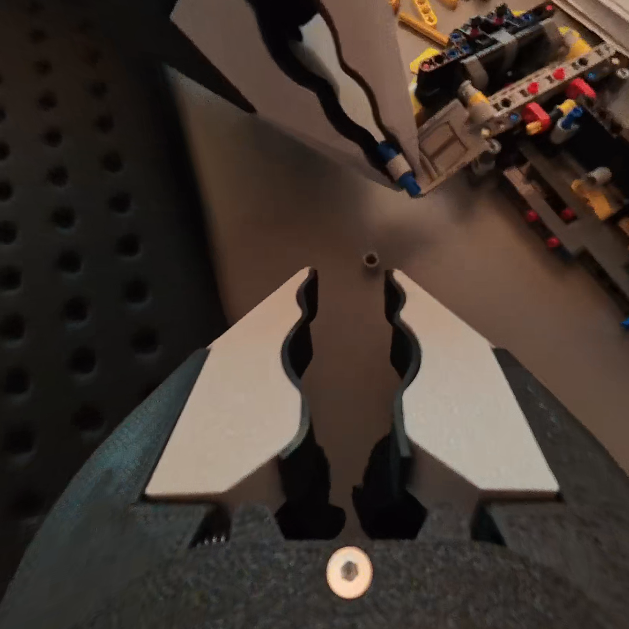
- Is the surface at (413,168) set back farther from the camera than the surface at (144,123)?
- No
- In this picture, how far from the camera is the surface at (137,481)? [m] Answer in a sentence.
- The camera is separated from the surface at (137,481) by 0.069 metres.
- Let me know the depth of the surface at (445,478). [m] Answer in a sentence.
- From where the picture was taken, the surface at (445,478) is about 0.064 metres away.
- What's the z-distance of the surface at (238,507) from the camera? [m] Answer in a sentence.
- Measured from the camera, the surface at (238,507) is 0.065 metres away.
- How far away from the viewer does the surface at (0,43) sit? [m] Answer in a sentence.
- The camera sees the surface at (0,43) at a depth of 0.205 metres.
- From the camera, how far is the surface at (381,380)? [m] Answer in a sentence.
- Relative to the camera, the surface at (381,380) sits at a depth of 0.160 metres.
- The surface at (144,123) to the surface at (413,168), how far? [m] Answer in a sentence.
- The estimated distance from the surface at (413,168) to the surface at (144,123) is 0.128 metres.
